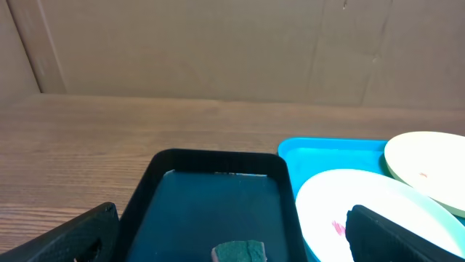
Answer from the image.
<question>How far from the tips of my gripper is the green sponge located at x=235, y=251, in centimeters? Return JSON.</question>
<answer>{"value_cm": 15.5}</answer>
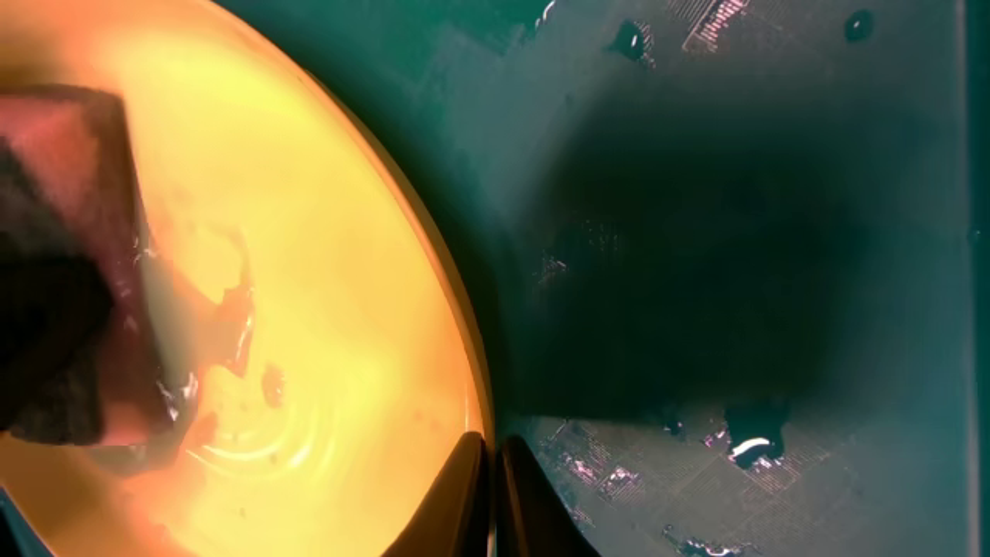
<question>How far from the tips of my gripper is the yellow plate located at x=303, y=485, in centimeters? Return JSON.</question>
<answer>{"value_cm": 7.4}</answer>
